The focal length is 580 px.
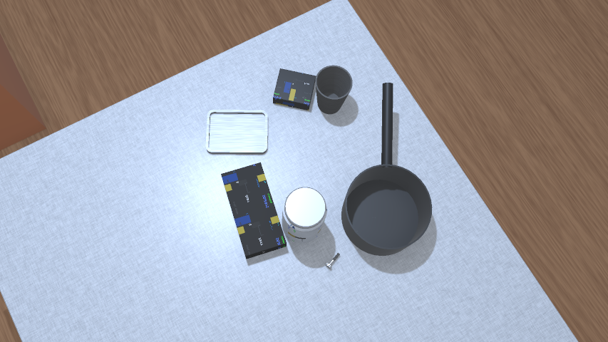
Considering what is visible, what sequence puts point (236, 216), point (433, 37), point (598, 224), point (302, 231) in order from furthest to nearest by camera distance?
1. point (433, 37)
2. point (598, 224)
3. point (236, 216)
4. point (302, 231)

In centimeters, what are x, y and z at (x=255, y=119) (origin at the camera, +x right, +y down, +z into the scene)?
(-10.5, -11.2, 126.3)

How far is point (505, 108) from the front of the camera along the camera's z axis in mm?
2235

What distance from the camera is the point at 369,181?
1232mm

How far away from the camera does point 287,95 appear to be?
1.252 metres

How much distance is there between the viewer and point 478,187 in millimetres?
2137

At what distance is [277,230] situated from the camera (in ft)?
3.793

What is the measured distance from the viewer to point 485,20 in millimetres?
2348

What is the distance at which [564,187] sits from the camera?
84.73 inches

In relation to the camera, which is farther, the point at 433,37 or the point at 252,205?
the point at 433,37

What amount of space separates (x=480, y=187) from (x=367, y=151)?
40.35 inches

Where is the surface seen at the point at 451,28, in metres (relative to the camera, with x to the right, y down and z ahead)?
(0.594, -0.575, 2.330)

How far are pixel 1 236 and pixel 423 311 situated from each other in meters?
0.858

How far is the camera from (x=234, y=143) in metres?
1.244

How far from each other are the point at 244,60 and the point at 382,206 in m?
0.449

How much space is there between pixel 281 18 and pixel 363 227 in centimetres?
133.8

